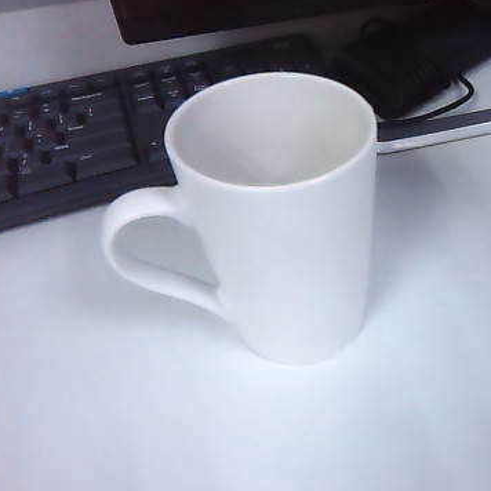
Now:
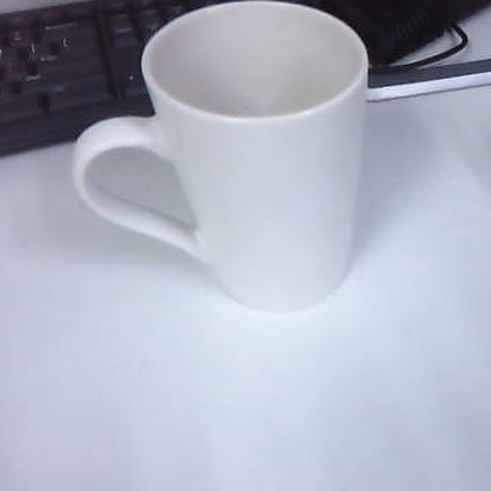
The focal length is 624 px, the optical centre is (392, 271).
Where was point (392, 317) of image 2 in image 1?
[410, 367]
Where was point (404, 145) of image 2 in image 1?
[416, 195]
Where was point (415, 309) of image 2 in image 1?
[433, 357]
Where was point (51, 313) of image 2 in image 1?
[81, 375]
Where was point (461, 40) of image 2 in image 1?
[467, 91]
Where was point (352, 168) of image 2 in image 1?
[365, 226]
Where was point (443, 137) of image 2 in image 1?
[454, 185]
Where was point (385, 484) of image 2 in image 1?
out of view
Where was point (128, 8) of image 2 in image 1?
[150, 77]
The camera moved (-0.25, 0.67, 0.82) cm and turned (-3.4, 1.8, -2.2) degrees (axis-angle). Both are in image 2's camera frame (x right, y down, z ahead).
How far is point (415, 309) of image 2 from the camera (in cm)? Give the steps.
In image 1: (433, 357)
Lens distortion: small
Without the rotation = (433, 357) rotated by (3.4, -1.8, 2.2) degrees = (411, 321)
Parallax in y = 321 - 309 = 12 px
Pixels from centre = 321 - 271 = 50 px
Depth = (focal length * move down - pixels from centre * move ahead) / parallax = (624 * 0.67 - 50 * 0.82) / 12 = (418.08 - 41) / 12 = 377.08 / 12 = 31.4 cm
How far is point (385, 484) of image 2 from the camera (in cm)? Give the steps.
In image 1: out of view, so can't triangulate
Depth ≈ 26.5 cm
